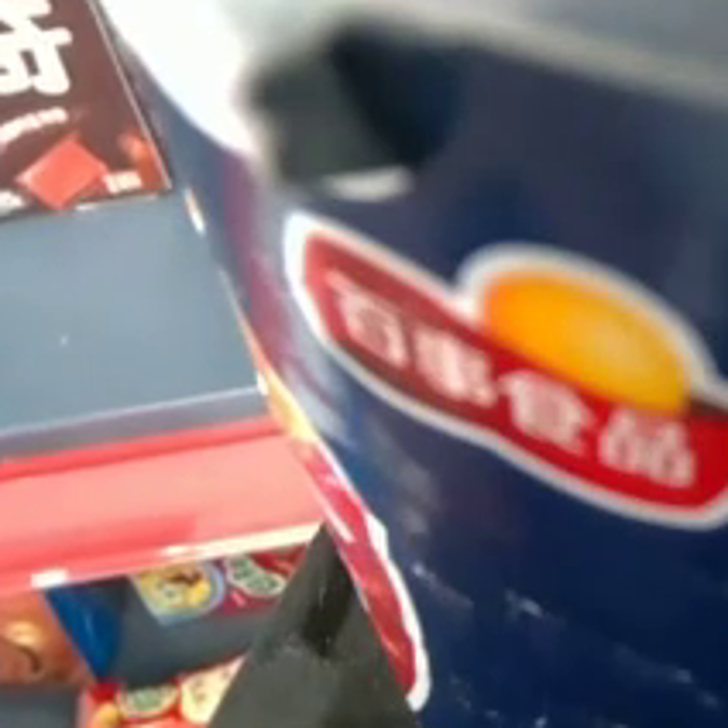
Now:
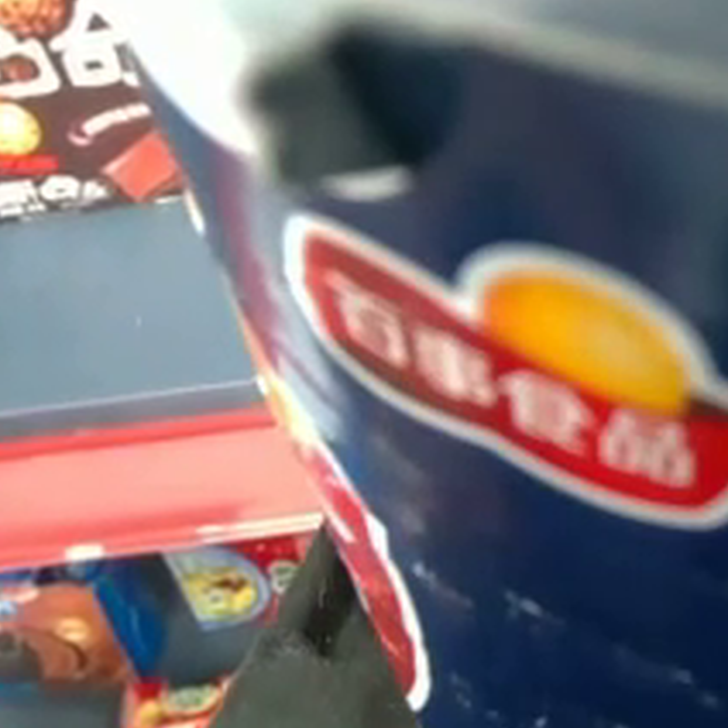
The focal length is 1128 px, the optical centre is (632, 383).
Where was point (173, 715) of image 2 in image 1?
[131, 718]
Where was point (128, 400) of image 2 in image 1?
[55, 422]
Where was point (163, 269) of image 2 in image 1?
[93, 282]
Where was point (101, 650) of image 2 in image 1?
[54, 653]
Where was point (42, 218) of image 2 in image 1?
out of view
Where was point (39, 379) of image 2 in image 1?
out of view
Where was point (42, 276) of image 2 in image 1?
out of view
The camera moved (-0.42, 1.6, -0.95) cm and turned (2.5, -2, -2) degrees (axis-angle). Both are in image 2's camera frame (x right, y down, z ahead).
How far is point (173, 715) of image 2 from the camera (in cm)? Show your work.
Match in image 1: (131, 718)
Lens distortion: small
Corrected for the turn = (131, 718) rotated by (-2.5, 2, 2) degrees = (159, 750)
Parallax in y = 750 − 715 = 35 px
Pixels from centre = 750 − 383 = 367 px
Depth = (focal length × move down − pixels from centre × move ahead) ÷ parallax = (1128 × 1.6 − 367 × (-0.95)) ÷ 35 = (1804.8 − (-348.65)) ÷ 35 = 2153.45 ÷ 35 = 61.5 cm
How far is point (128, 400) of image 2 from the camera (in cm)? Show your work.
Match in image 1: (55, 422)
Lens distortion: small
Corrected for the turn = (55, 422) rotated by (-2.5, 2, 2) degrees = (101, 451)
Parallax in y = 451 − 400 = 51 px
Pixels from centre = 451 − 383 = 68 px
Depth = (focal length × move down − pixels from centre × move ahead) ÷ parallax = (1128 × 1.6 − 68 × (-0.95)) ÷ 51 = (1804.8 − (-64.6)) ÷ 51 = 1869.4 ÷ 51 = 36.7 cm
